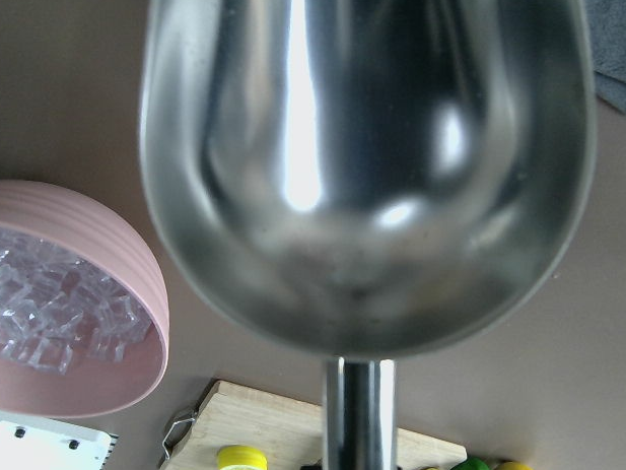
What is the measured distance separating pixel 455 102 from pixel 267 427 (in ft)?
1.57

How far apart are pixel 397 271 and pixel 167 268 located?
31.2cm

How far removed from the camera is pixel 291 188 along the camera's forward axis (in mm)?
128

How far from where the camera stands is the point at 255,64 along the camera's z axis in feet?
0.45

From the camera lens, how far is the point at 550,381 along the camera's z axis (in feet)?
1.66

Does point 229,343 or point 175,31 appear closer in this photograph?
point 175,31

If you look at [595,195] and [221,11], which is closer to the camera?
[221,11]

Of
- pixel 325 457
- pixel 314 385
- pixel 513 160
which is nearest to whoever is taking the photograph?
pixel 325 457

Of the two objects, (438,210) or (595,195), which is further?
(595,195)

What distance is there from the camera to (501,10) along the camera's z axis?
14.1 centimetres

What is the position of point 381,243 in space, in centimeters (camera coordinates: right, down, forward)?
(1.8, 0.2, 12.5)

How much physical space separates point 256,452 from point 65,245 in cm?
39.7

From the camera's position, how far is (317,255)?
12.4 centimetres

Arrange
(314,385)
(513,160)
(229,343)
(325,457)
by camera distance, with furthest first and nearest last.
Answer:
(314,385) → (229,343) → (513,160) → (325,457)

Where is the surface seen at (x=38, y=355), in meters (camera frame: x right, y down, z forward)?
(-0.219, 0.096, 0.372)

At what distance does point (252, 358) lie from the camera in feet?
1.57

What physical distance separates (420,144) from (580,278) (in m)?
0.35

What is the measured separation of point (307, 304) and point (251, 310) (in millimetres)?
16

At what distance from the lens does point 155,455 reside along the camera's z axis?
60.5 cm

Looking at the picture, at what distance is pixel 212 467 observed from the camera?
587mm

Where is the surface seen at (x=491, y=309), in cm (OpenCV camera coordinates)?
(5.0, 2.1, 13.2)

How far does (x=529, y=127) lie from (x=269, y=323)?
0.319ft

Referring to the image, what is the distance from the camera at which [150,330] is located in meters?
0.38
